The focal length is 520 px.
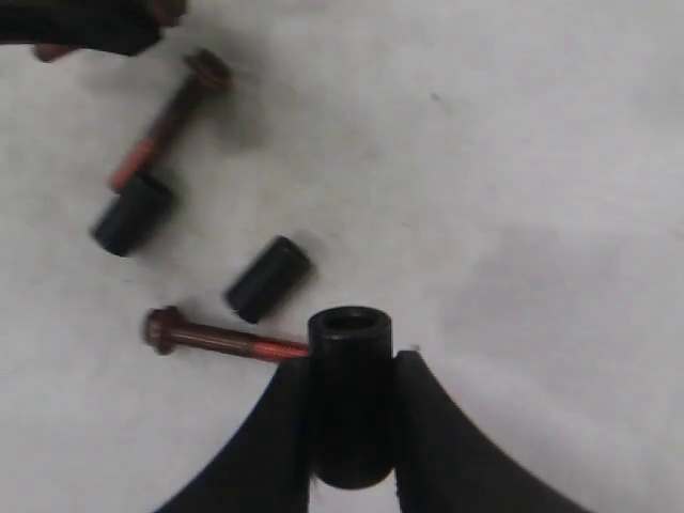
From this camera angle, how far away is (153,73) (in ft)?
0.74

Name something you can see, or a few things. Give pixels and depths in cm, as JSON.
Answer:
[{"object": "black sleeve", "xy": [352, 397], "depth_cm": 10.1}]

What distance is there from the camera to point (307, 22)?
211 millimetres

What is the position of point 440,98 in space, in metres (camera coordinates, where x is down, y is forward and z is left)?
(-0.052, 0.198, -0.036)

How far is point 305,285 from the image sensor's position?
0.21 metres

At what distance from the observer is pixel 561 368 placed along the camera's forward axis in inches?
7.27

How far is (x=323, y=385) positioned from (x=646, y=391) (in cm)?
13.1

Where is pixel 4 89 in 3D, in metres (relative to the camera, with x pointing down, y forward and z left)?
(-0.067, 0.242, 0.156)

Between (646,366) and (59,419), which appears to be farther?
(59,419)

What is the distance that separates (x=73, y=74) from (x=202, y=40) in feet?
0.21

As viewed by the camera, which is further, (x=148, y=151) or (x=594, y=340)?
(x=148, y=151)

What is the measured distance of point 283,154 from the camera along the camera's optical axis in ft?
0.69

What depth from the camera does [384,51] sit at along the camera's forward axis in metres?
0.20

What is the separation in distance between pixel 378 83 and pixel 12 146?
170 mm

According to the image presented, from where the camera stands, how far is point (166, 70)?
0.736ft

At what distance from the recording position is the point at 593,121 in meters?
0.19

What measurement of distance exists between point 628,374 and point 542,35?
0.12 meters
